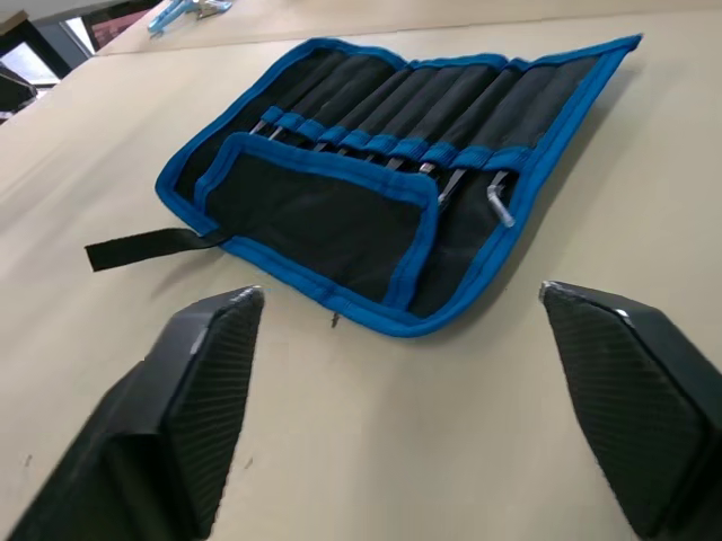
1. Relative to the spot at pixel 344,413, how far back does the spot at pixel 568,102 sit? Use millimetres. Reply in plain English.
38 millimeters more distance.
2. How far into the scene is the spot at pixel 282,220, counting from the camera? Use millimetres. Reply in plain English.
231 millimeters or so.
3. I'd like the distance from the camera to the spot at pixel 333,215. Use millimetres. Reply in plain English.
Close to 217 millimeters.
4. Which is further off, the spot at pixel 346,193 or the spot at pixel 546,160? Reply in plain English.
Probably the spot at pixel 346,193.
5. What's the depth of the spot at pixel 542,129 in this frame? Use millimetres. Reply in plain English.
About 193 millimeters.
